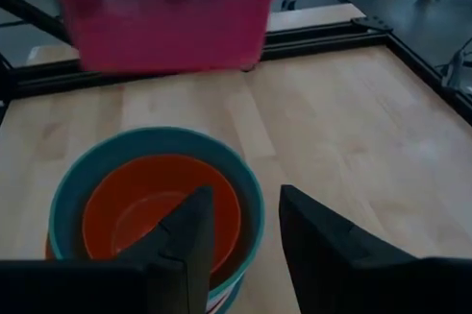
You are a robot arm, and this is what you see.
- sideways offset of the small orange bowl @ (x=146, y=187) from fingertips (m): left by 0.072
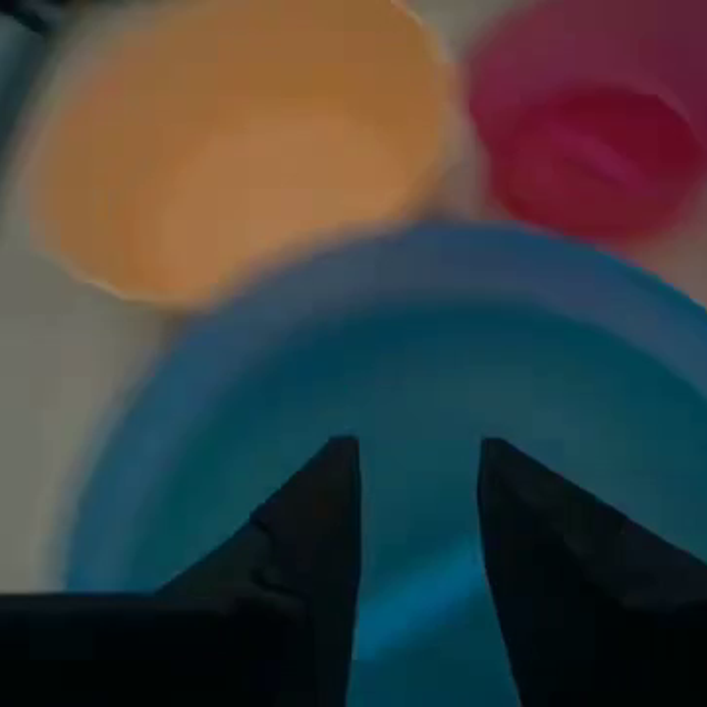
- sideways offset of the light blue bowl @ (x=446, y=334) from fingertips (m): right by 0.016
